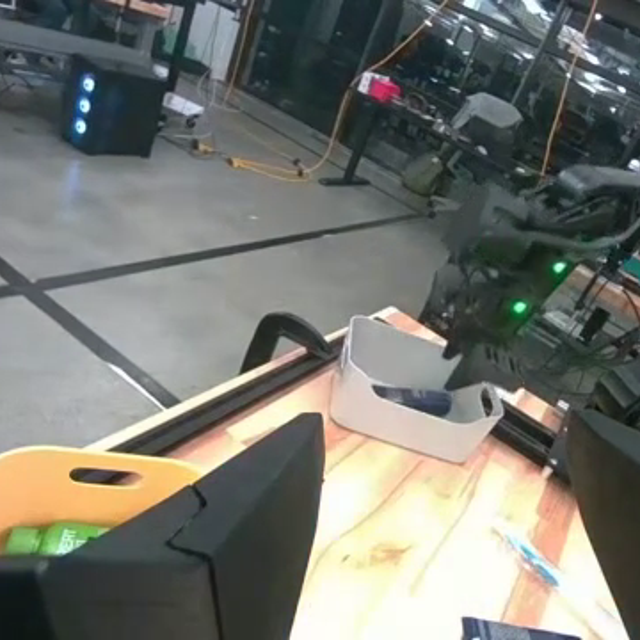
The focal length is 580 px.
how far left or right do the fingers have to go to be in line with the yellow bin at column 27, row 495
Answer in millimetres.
left by 255 millimetres
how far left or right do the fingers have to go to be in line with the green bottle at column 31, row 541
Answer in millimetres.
left by 255 millimetres
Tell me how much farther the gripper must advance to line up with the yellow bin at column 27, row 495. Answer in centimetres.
21.6 centimetres
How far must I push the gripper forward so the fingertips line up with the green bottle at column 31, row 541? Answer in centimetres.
20.9 centimetres
